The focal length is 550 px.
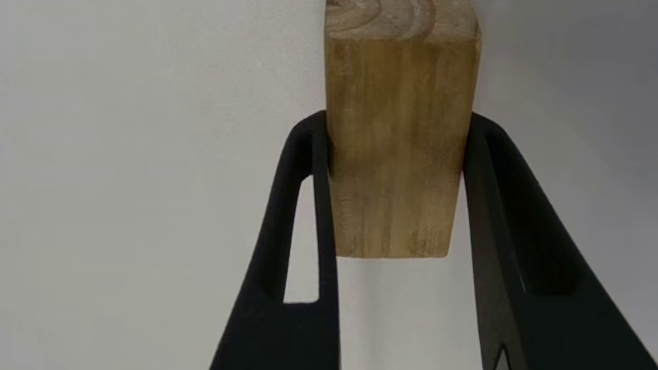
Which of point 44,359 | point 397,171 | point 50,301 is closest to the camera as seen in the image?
point 397,171

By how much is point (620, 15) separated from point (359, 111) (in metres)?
0.072

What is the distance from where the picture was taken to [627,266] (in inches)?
6.83

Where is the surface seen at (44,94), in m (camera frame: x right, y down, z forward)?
(-0.093, -0.030, 0.184)

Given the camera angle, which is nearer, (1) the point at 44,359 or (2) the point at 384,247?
(2) the point at 384,247

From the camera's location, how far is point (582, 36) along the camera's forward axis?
13.1cm

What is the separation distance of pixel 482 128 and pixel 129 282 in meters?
0.180

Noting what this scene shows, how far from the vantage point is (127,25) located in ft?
0.525

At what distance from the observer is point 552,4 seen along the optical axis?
5.06 inches

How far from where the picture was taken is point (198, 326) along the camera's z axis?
0.811 ft

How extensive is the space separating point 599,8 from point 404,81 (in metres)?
0.061

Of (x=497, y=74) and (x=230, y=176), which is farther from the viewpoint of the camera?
(x=230, y=176)

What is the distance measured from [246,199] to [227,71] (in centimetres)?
4.9

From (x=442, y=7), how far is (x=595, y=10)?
0.047m

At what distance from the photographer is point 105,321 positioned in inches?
10.25

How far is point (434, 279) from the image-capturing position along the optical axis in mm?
196

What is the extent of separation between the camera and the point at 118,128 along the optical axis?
0.186 meters

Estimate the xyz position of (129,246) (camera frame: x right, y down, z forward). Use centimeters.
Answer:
(-7.9, 2.4, 22.3)

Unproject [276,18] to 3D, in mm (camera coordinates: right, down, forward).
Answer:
(-14, -46, 148)

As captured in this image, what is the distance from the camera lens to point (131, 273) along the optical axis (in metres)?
0.234

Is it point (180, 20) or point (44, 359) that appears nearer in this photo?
point (180, 20)

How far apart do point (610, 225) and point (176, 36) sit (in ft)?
0.467

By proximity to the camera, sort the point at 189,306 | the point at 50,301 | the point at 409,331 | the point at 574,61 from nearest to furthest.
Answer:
the point at 574,61
the point at 409,331
the point at 189,306
the point at 50,301
